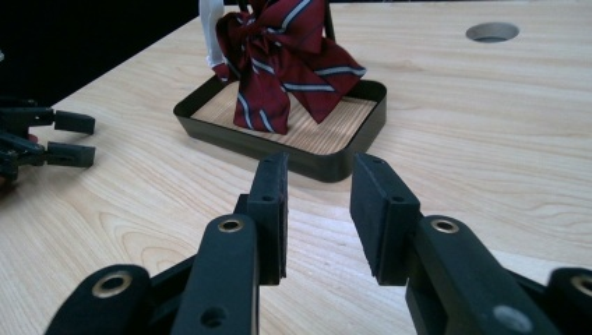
Q: What's the distance to the point at pixel (x=211, y=28) from the camera position, in cm? Round it.
A: 25 centimetres
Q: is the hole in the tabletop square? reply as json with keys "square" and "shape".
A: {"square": false, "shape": "round"}
Q: From the camera, how far is point (x=395, y=43), in cm? Round it.
A: 36 centimetres
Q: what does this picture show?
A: a black gripper reaching over a light wood-look table toward a dark-rimmed tray with a striped dark red bow.
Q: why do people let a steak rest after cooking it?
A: so it keeps more of its juices
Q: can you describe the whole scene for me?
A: a dark red piece of fabric with light stripes, tied like a bow, sits at a shallow tray with a dark rim on a light wood-look table. the open black jaws of a gripper reach in from the bottom, and parts of another black gripper show at the left edge. there's also a round hole in the tabletop toward the back right.
Q: How far back from the lens is the bow at pixel (x=279, y=56), in cm? Round it.
A: 24 centimetres
